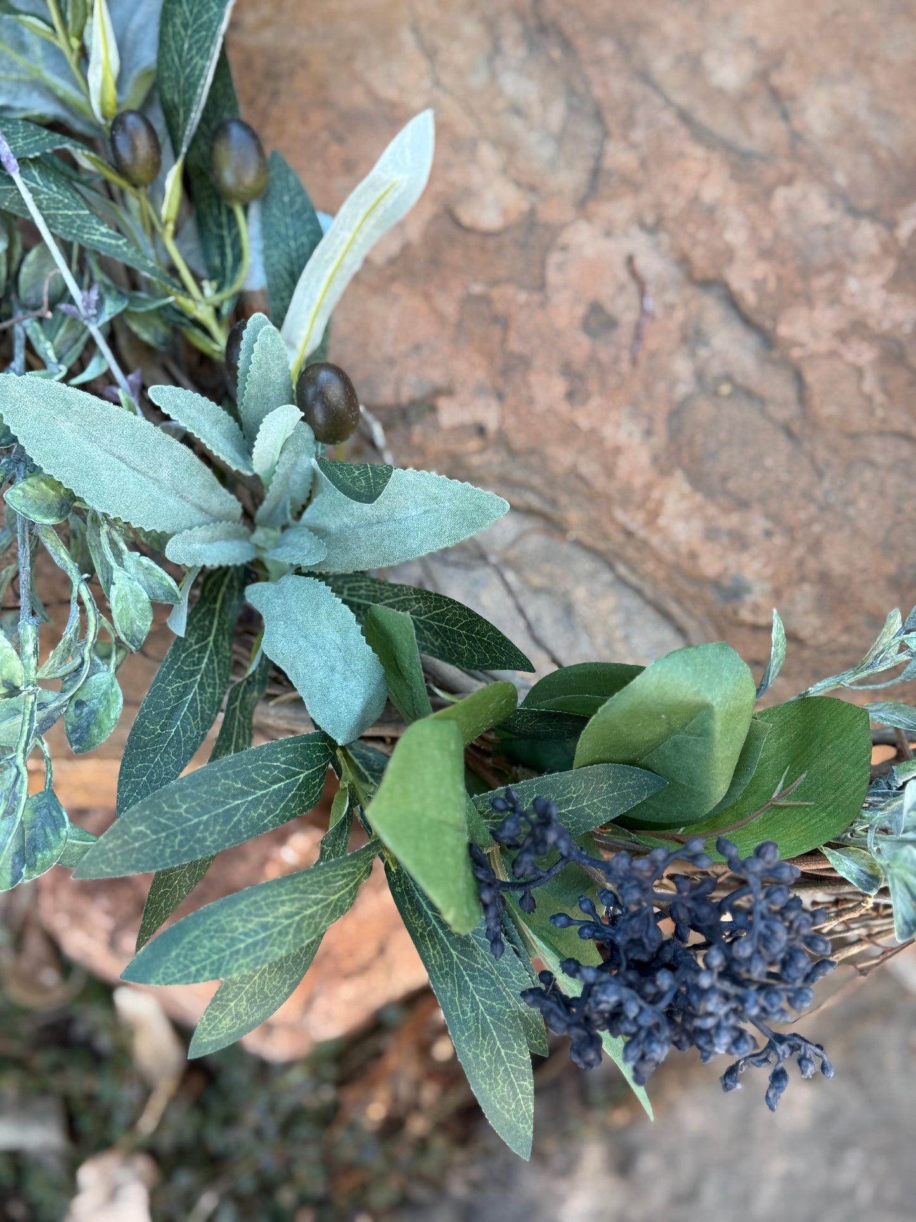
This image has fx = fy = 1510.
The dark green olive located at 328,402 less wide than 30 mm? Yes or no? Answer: yes
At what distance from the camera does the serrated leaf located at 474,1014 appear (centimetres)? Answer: 35.5 cm.
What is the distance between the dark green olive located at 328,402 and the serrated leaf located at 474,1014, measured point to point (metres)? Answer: Roughly 0.159 m.
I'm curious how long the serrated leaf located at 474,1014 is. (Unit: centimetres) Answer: Approximately 7.2 cm.
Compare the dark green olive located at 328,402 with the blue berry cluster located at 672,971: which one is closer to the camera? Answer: The blue berry cluster.
